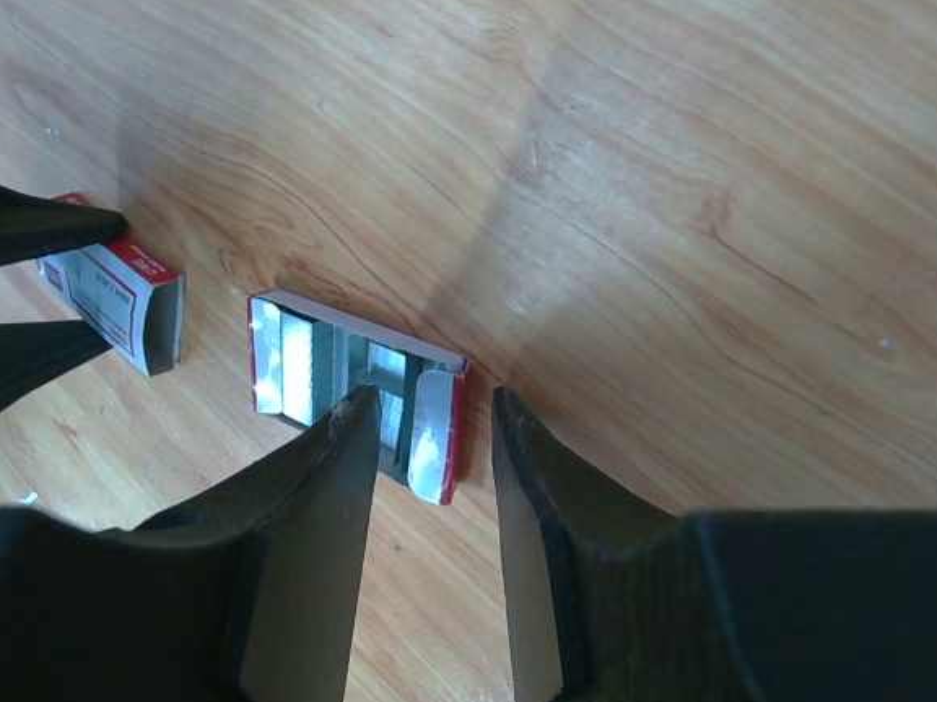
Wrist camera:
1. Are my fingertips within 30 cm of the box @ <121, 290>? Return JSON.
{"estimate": true}
